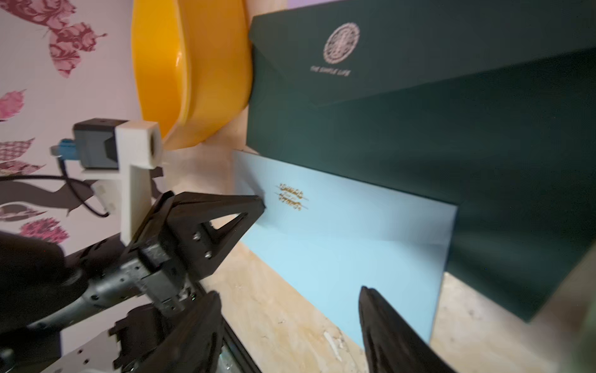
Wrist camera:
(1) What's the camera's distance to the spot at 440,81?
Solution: I'd say 95 mm.
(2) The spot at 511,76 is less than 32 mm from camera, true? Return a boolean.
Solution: False
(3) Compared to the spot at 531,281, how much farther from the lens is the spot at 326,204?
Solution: The spot at 326,204 is farther by 71 mm.
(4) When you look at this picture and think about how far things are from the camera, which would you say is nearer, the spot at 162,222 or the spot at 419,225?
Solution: I'd say the spot at 419,225.
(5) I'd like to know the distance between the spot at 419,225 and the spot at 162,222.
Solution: I'd say 186 mm.
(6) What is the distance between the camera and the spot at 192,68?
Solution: 155 mm, roughly.
